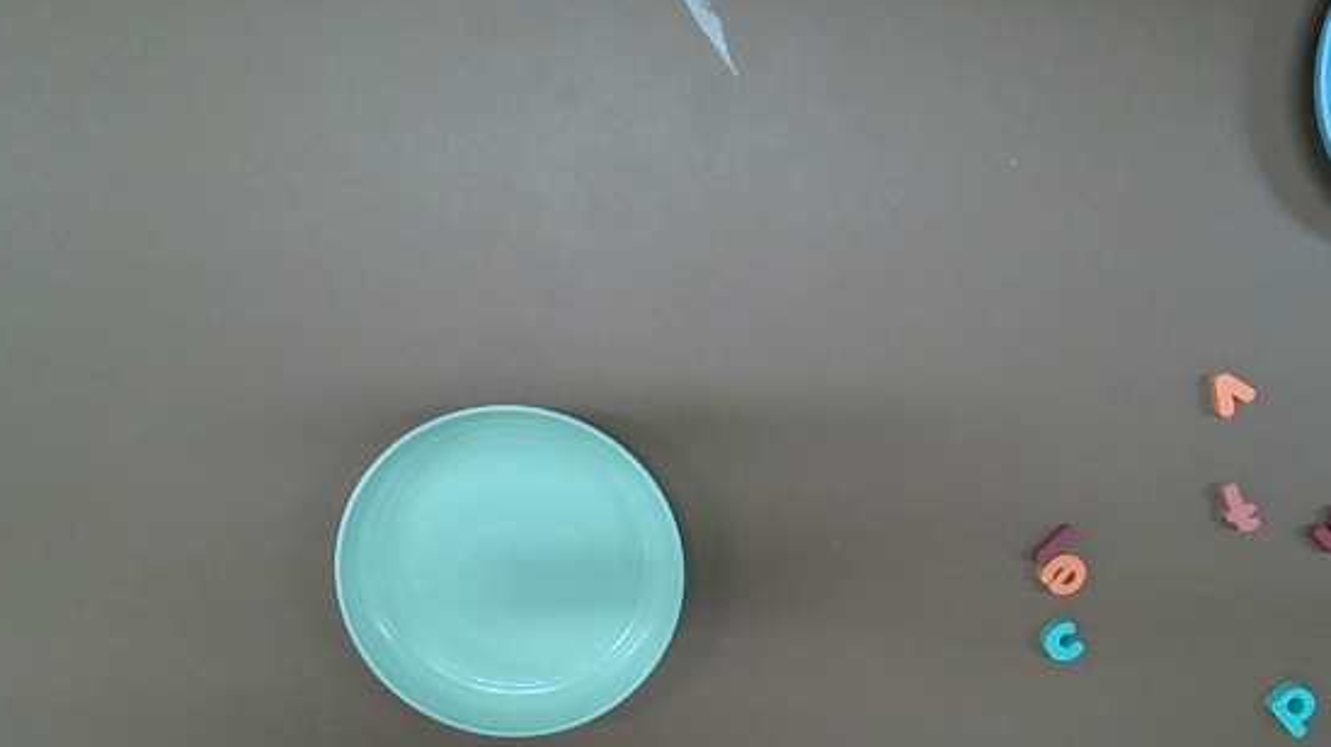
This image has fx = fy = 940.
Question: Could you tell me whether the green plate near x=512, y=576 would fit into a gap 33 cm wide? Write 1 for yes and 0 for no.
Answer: 1

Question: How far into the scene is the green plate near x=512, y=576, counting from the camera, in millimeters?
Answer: It's about 552 mm away.

